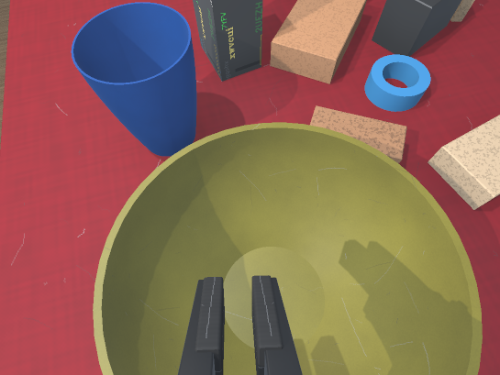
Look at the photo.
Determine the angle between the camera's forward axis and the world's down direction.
28 deg

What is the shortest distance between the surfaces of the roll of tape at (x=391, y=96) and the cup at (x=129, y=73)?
6.3 in

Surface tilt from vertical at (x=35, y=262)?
90 deg

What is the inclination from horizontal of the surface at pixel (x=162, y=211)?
69 deg

